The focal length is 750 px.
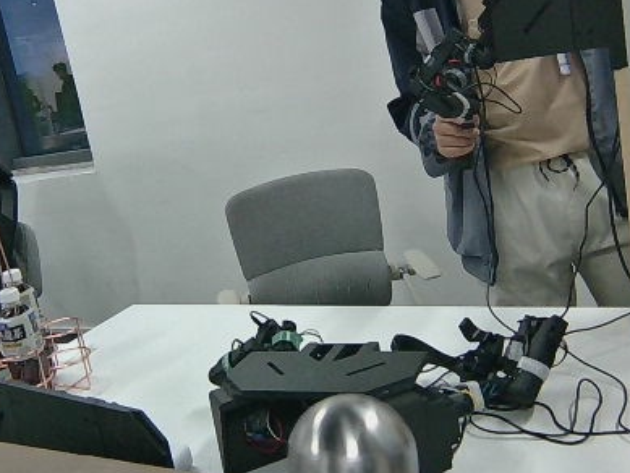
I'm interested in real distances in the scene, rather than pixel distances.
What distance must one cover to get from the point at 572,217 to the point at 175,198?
1.95m

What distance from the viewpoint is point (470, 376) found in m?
1.04

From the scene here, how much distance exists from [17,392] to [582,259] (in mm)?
1101

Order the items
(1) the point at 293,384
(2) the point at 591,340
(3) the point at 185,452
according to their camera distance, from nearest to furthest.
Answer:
(1) the point at 293,384 < (3) the point at 185,452 < (2) the point at 591,340

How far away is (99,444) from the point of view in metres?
0.89

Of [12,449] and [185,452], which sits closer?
[12,449]

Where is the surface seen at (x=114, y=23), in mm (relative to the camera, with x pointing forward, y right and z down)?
(2962, -812, -861)

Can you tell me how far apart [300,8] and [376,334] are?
165.4 centimetres

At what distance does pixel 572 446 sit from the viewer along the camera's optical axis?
0.90 m

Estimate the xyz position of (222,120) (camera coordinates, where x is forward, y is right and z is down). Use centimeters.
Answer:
(290.3, -36.2, -45.4)

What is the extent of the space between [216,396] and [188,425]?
208 mm

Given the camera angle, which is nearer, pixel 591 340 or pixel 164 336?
pixel 591 340

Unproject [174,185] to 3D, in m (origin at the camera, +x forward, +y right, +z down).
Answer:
(3.096, -0.588, -0.213)

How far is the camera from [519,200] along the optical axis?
153.6cm

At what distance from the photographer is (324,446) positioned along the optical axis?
132 millimetres

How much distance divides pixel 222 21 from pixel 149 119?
0.54 meters

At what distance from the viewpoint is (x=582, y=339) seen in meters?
1.17

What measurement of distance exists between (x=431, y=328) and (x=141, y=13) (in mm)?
2106

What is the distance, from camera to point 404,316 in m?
1.37

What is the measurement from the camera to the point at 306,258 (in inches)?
85.76

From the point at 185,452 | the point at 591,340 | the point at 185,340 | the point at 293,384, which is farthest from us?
the point at 185,340

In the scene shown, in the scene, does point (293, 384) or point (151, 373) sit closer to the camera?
point (293, 384)

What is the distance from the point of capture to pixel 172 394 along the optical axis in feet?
4.01
